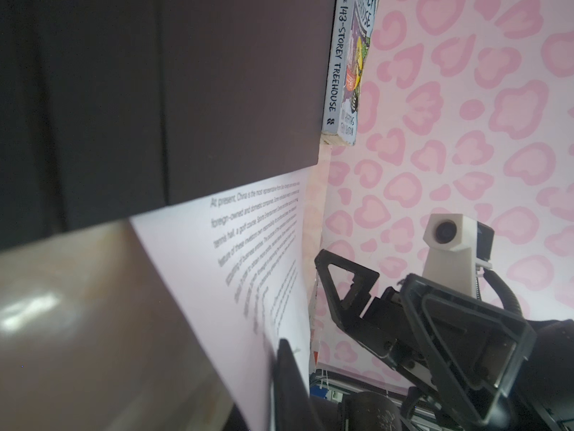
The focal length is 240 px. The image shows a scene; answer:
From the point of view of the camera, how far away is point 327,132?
0.912 ft

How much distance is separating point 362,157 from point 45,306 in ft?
1.80

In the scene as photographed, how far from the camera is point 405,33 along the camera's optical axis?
456mm

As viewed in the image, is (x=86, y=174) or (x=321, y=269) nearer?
(x=86, y=174)

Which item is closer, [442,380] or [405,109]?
[442,380]

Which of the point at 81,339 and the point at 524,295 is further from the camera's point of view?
the point at 524,295

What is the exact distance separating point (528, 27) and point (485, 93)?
96 mm

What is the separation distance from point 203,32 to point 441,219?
0.25m

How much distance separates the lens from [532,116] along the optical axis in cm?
44.8

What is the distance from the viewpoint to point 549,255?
499 mm

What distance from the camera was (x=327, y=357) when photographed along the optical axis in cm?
67.6

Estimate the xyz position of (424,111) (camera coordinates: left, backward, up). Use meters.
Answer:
(-0.263, -0.482, 0.187)

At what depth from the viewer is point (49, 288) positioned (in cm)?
3.4

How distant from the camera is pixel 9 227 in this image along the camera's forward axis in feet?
0.09

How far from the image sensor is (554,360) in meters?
0.20

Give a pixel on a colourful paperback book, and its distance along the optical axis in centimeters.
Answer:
(345,74), 26.8 centimeters

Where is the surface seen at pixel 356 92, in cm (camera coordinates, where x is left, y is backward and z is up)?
(-10.4, -37.4, 17.4)

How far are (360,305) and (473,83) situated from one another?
1.465ft
